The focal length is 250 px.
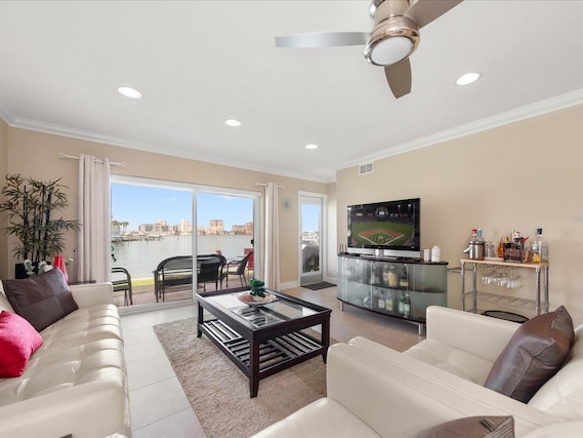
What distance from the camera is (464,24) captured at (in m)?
1.55

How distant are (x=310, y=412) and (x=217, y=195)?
3.92 m

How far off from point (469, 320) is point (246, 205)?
392cm

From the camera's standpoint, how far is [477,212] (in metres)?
3.05

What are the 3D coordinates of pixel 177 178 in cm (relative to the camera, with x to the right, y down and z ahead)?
(-183, -64, 394)

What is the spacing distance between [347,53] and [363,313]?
3.26 metres

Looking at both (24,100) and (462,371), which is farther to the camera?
(24,100)

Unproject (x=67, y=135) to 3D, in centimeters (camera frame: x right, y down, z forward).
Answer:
(-286, -105, 309)

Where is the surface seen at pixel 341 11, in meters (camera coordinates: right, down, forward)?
(0.28, -1.19, 1.45)

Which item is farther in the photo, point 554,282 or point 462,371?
point 554,282

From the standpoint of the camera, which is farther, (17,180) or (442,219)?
(442,219)

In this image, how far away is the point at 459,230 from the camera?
3201 mm

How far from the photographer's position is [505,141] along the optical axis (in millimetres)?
2839

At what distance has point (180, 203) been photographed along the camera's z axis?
13.4ft

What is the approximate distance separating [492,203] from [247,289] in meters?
3.04

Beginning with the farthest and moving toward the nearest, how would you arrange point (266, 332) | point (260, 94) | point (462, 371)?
point (260, 94) > point (266, 332) > point (462, 371)

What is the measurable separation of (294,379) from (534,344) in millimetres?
1623

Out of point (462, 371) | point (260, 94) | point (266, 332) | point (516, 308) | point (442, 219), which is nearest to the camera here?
point (462, 371)

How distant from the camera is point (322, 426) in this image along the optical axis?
0.99 m

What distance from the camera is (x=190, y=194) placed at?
415 cm

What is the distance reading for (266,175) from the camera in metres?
4.97

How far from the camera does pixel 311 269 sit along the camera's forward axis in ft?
19.1

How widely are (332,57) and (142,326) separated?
3.54 meters
